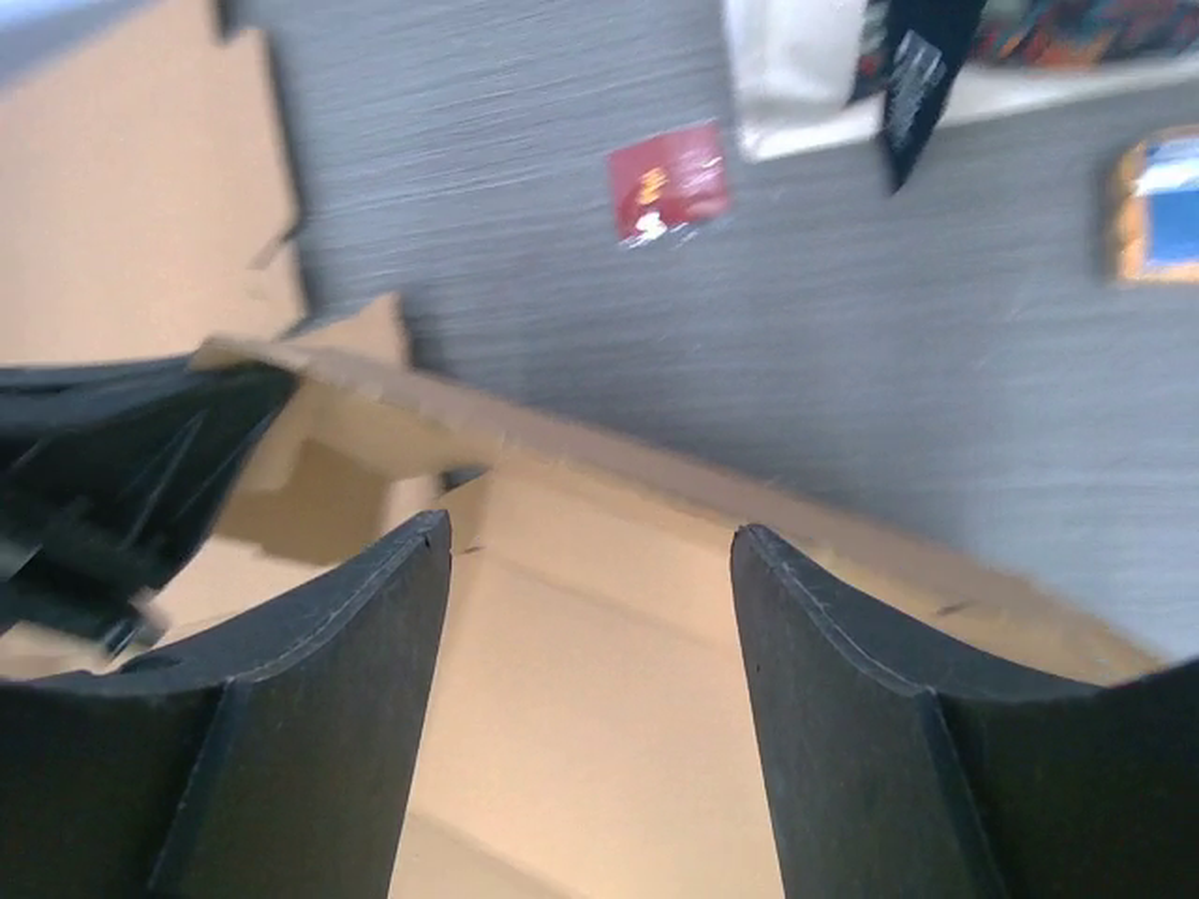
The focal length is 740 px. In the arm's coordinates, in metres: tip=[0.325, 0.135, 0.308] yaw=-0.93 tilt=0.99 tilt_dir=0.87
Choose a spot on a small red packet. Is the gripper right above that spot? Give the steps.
Small red packet: at (667, 178)
Where the gripper would land: (756, 519)
Error right in the image ≈ -0.050 m
Error up in the image ≈ 0.207 m
Image right, in the arm's axes = (cos(yaw), sin(yaw)) = (cos(-0.93), sin(-0.93)) = (0.598, -0.802)
Image up, in the arm's axes = (-sin(yaw), cos(yaw)) = (0.802, 0.598)
Move = error right · image right + error up · image up = -0.050 · (0.598, -0.802) + 0.207 · (0.802, 0.598) = (0.136, 0.164) m
New position = tip + move = (0.325, 0.135) + (0.136, 0.164) = (0.461, 0.299) m
Distance to move = √(0.136² + 0.164²) = 0.213 m
Lined up (within 0.02 m)? 0.213 ≥ 0.02, so no
